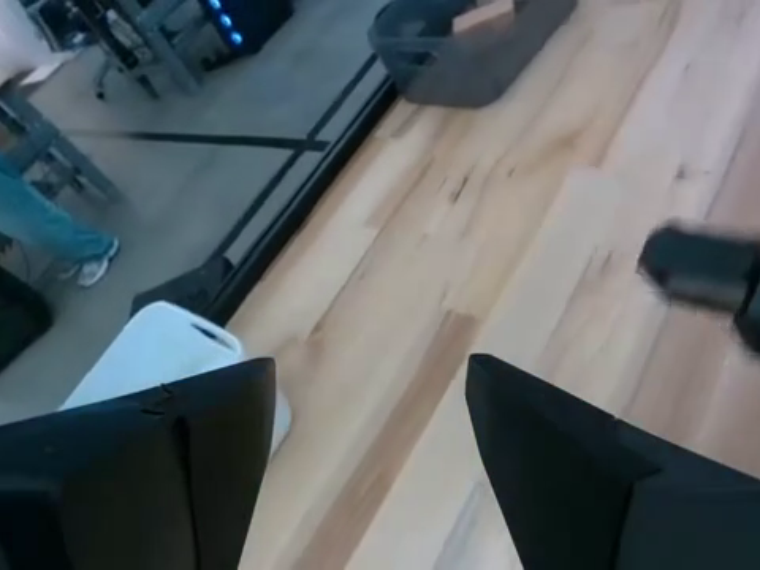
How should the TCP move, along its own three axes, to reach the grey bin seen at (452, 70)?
The hand-frame displacement from the fingertips to the grey bin seen at (452, 70) is 11.1 cm right, 8.6 cm up and 42.6 cm forward.
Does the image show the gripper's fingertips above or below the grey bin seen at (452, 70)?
In the image, the gripper's fingertips are below the grey bin seen at (452, 70).
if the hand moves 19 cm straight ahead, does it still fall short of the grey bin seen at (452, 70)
Yes
